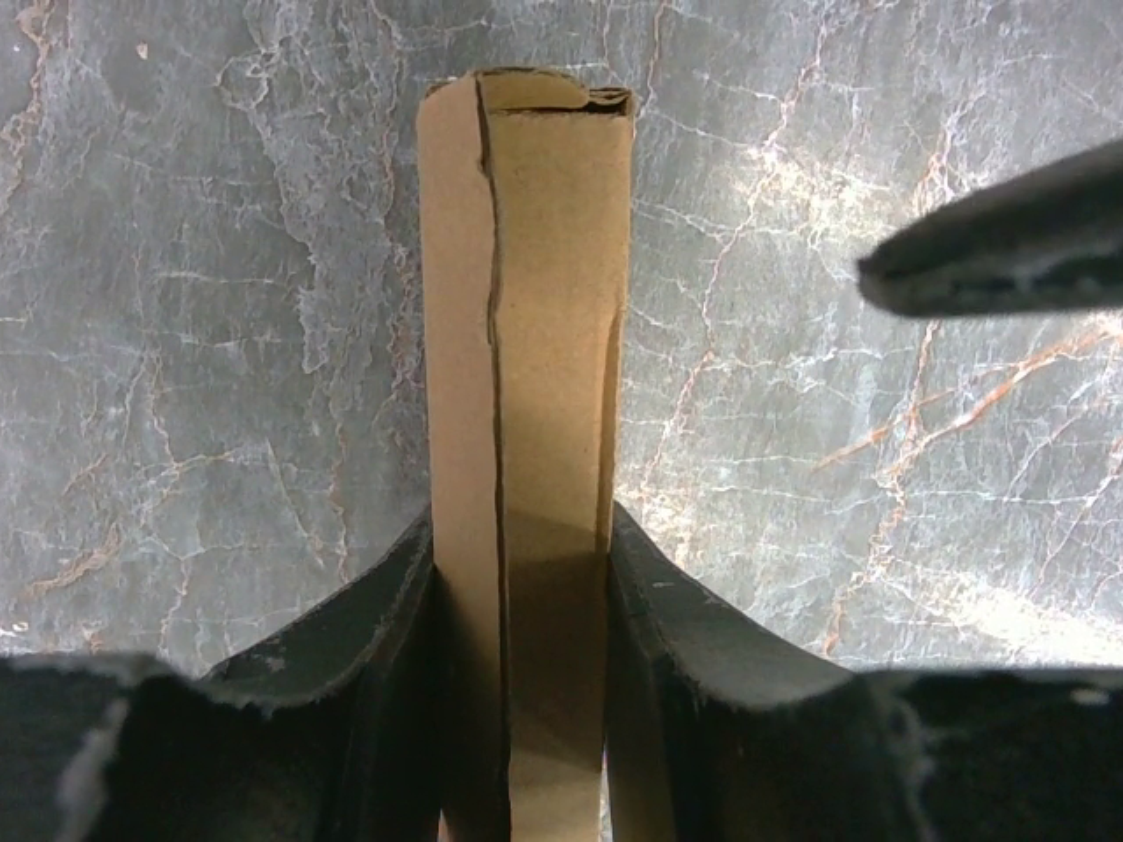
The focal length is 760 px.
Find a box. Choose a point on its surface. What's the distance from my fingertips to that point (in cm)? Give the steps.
Where the fingertips would meet: at (524, 518), depth ~ 14.9 cm
Box: at (525, 135), depth ~ 8.7 cm
Forward = object depth - fingertip depth = 8.7 - 14.9 = -6.2 cm
Right of the fingertips ~ 0.1 cm
Down from the fingertips ~ -5.1 cm
Distance = sqrt(forward**2 + right**2 + down**2) = sqrt((-6.2)**2 + 0.1**2 + (-5.1)**2) = 8.0 cm
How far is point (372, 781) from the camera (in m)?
0.06
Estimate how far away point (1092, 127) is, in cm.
17.6
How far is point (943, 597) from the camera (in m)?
0.21
